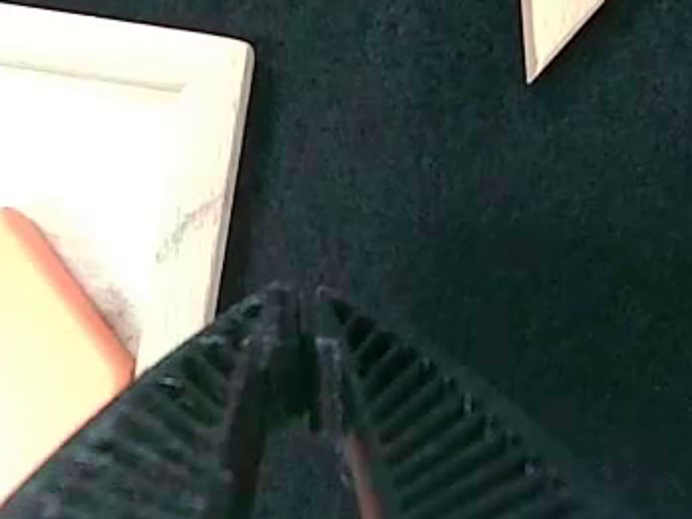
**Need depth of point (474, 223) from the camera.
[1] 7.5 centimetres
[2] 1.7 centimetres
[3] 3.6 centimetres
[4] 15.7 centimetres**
4

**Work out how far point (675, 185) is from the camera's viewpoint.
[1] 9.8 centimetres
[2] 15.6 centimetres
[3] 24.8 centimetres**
2

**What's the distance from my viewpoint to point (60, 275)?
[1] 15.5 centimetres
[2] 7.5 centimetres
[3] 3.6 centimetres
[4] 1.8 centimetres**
1

